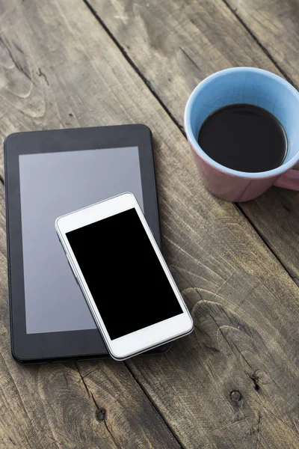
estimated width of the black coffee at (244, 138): 67 millimetres
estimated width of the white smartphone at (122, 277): 66 millimetres
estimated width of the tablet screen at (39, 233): 98 millimetres
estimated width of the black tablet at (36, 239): 126 millimetres
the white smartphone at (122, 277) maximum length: 118 millimetres
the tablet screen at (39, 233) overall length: 152 millimetres
